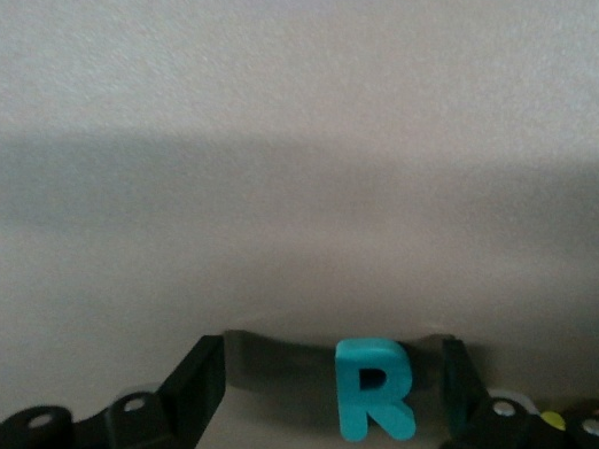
vertical offset of the teal letter @ <373, 366> from the tool axis in the gripper's frame in metres? A rough figure will do. Tell me briefly.
Approximately 0.01 meters up.

In the photo, does the teal letter @ <373, 366> appear to the left of the hand? (yes/no)
No

